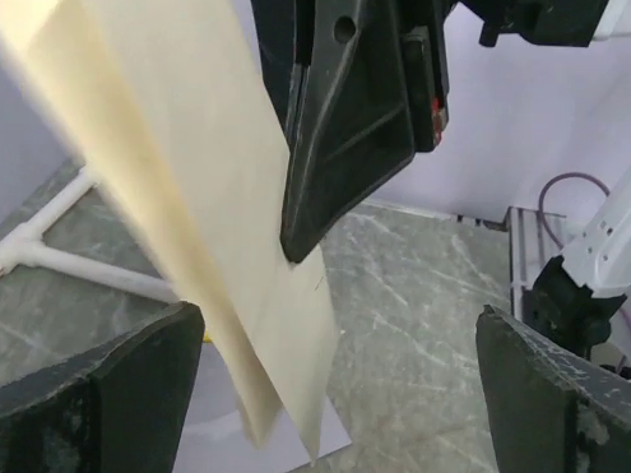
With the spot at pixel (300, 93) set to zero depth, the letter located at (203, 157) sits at -52 mm.
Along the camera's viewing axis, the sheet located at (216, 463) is 548 mm out.
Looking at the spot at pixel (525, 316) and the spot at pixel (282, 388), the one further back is the spot at pixel (525, 316).
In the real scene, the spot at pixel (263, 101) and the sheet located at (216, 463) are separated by 466 mm, point to point.
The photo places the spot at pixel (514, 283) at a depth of 755 mm.
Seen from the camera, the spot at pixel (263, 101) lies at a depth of 175 mm.
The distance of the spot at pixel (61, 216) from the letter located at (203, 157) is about 729 mm.
